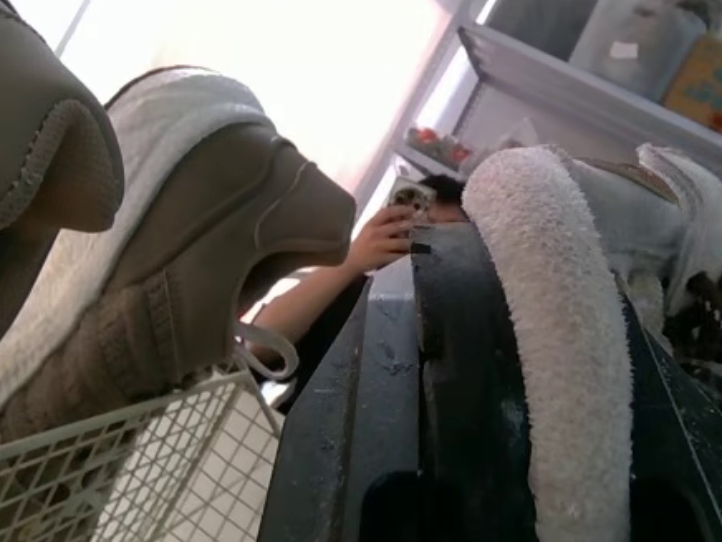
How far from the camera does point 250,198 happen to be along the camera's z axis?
269 millimetres

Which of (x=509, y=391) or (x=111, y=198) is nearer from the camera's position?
(x=509, y=391)

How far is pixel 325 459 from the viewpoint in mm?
63

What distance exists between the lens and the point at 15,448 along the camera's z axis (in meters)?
0.202

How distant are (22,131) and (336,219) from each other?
0.169 meters

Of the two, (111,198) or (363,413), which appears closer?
(363,413)

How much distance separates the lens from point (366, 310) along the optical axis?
0.253 ft

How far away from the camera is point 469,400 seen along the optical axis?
0.063 m

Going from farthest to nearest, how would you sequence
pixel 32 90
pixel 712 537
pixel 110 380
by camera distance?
pixel 110 380
pixel 32 90
pixel 712 537

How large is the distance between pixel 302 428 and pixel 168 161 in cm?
21.9

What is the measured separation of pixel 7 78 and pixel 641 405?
117mm

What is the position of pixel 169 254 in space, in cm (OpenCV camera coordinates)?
(-7.4, -0.7, 26.1)

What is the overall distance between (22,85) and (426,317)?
0.305 ft

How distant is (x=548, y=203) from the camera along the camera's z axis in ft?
0.220

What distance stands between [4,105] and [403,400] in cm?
9.5

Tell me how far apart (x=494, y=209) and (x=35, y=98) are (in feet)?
0.306

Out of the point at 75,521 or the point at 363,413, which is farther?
the point at 75,521

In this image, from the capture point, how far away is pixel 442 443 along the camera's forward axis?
6.1 centimetres

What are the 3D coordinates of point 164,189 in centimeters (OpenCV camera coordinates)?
(-7.8, -3.3, 26.7)

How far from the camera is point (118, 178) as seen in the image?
0.137 metres

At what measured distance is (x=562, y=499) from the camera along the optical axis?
5.7cm

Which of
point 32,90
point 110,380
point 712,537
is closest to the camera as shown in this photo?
point 712,537

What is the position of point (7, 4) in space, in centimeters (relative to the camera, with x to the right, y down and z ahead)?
(-7.8, -5.9, 14.7)
